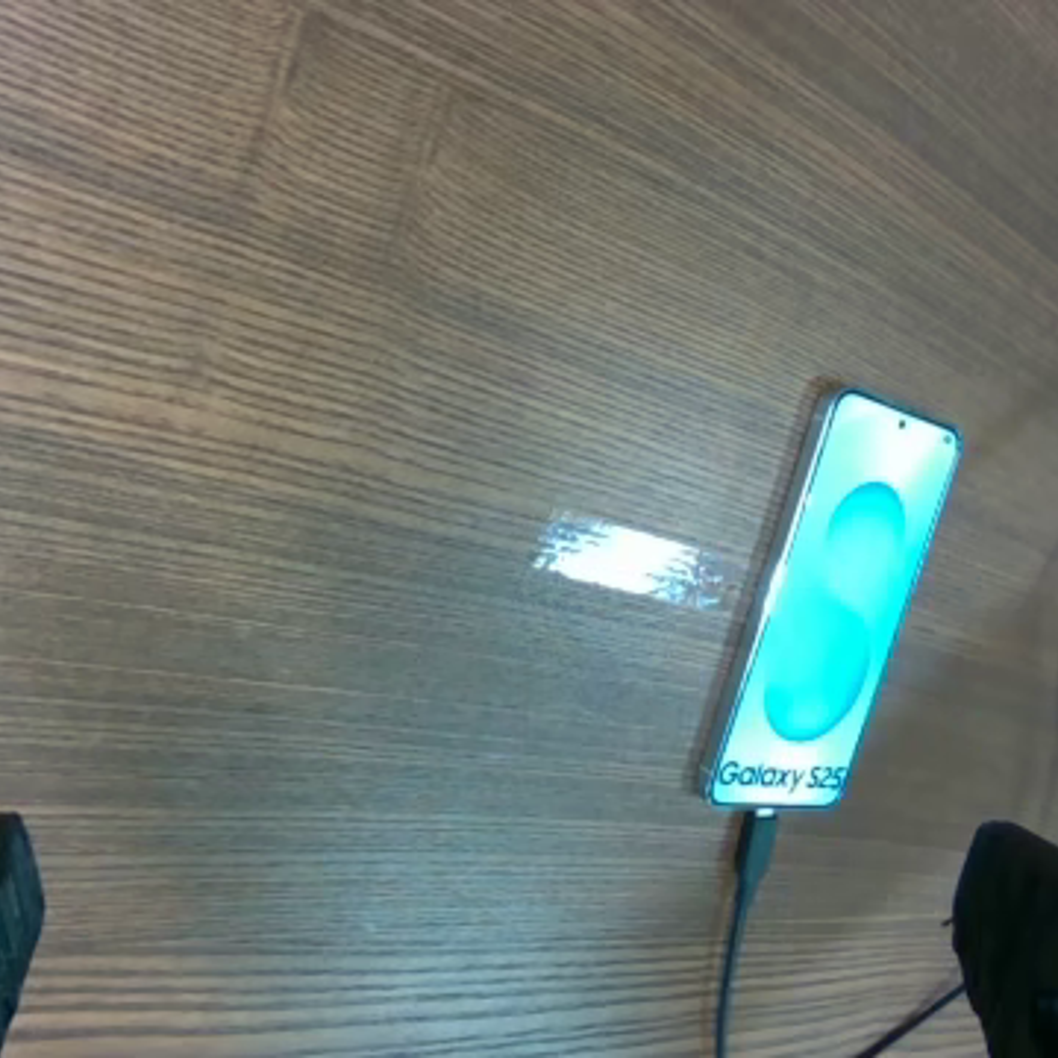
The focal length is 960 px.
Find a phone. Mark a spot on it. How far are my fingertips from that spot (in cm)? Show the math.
Where the fingertips would meet: pixel (503, 868), depth ≈ 9.5 cm
Phone: pixel (880, 454), depth ≈ 31.5 cm
Forward = object depth - fingertip depth = 31.5 - 9.5 = 22.0 cm
Right of the fingertips ≈ 12.3 cm
Down from the fingertips ≈ -5.9 cm
Total distance = √(forward² + right² + down²) = √(22.0² + 12.3² + (-5.9)²) = 25.9 cm
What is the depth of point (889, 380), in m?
0.321
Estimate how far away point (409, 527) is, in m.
0.243
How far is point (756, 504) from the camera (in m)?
0.304
